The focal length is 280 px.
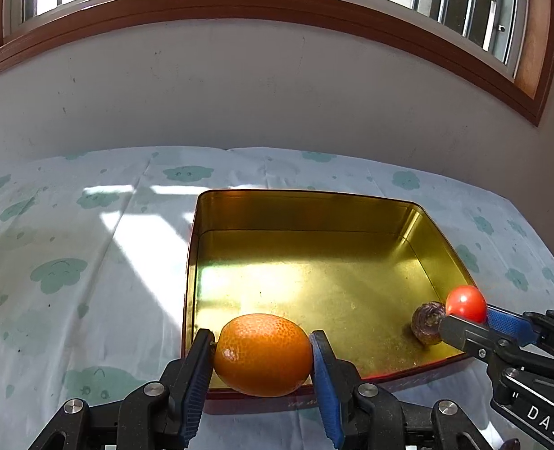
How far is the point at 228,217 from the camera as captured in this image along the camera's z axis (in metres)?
0.27

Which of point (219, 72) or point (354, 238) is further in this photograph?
point (219, 72)

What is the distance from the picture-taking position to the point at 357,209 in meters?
0.28

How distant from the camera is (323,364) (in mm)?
88

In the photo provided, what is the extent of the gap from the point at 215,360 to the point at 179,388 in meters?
0.03

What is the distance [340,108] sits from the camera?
0.52 m

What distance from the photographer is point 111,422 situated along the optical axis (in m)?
0.05

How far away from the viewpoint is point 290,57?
0.46m

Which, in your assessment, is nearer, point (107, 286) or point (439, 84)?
point (107, 286)

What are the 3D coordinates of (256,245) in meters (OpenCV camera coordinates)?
(-0.020, 0.020, 0.265)

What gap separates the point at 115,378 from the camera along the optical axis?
0.479 ft

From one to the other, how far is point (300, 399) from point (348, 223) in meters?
0.19

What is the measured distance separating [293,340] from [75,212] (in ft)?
1.03

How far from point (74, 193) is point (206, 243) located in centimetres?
22.3

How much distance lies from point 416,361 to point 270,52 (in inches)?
20.43

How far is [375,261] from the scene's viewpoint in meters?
0.27

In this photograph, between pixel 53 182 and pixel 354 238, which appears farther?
pixel 53 182

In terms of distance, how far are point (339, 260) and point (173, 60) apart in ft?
1.52

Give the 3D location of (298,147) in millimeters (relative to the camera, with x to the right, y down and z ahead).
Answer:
(46, -163, 566)

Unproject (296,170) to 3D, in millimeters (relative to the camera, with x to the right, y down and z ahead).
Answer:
(28, -78, 392)

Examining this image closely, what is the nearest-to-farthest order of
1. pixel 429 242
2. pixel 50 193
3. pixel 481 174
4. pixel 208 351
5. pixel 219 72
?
pixel 208 351, pixel 429 242, pixel 50 193, pixel 219 72, pixel 481 174

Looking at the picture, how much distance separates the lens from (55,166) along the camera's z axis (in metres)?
0.35

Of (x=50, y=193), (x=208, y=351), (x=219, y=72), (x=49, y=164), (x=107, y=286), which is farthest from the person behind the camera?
(x=219, y=72)
